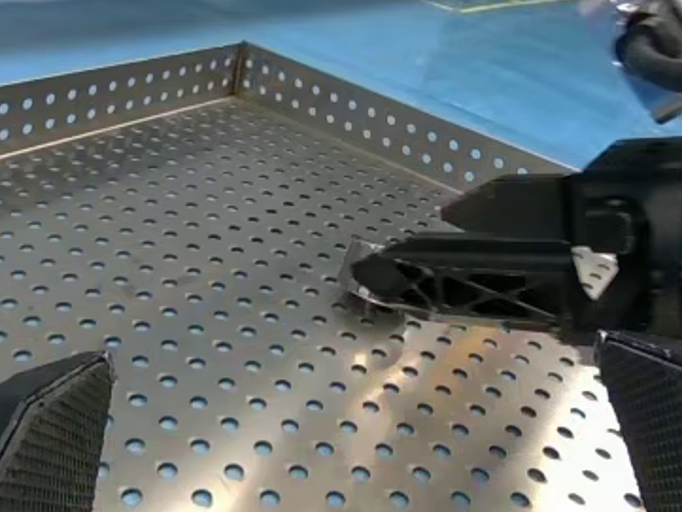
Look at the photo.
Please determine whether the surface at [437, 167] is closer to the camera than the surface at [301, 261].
no
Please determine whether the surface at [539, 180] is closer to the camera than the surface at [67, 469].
no
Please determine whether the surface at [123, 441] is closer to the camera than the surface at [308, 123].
yes
